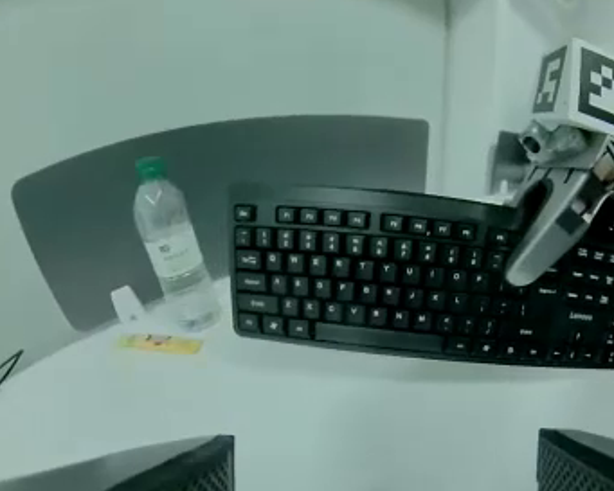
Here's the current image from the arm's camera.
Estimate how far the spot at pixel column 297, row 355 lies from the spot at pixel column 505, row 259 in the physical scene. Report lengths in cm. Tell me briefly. Around 23.7 centimetres, point to point.
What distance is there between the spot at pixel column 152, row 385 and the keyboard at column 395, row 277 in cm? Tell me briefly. Just about 29.8 centimetres.
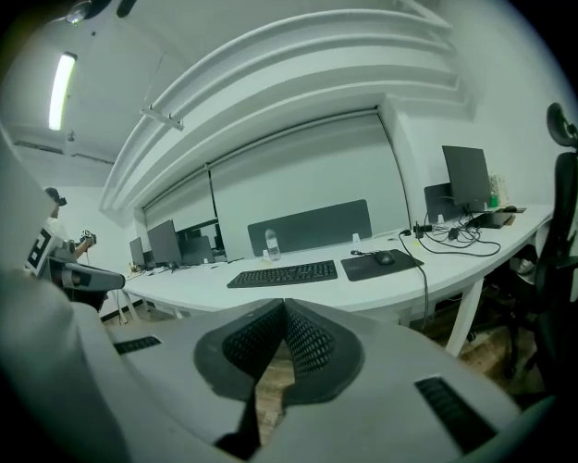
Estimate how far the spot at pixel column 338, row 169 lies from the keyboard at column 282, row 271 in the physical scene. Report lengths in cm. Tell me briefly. Around 91.0 centimetres, point to point.
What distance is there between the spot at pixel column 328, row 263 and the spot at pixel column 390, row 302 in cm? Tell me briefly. Just about 28.9 centimetres.
